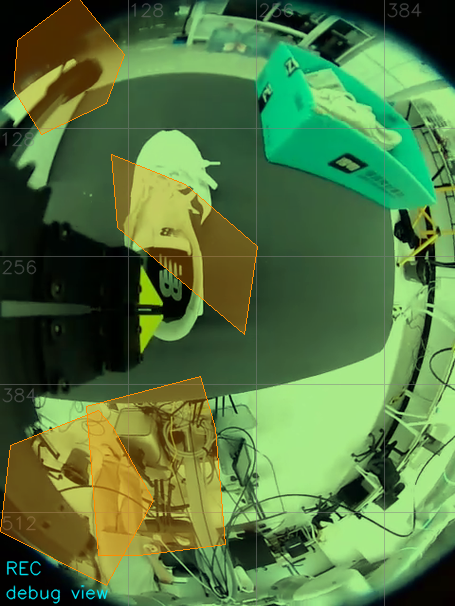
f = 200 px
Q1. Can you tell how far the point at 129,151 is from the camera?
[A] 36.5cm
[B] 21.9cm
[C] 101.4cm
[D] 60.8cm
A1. B

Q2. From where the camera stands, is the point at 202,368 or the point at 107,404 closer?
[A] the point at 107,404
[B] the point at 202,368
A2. B

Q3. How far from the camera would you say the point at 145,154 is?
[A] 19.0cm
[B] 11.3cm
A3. A

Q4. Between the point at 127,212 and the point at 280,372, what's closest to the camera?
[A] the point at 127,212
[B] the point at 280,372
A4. A

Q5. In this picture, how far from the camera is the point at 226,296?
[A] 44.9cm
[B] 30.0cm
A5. B

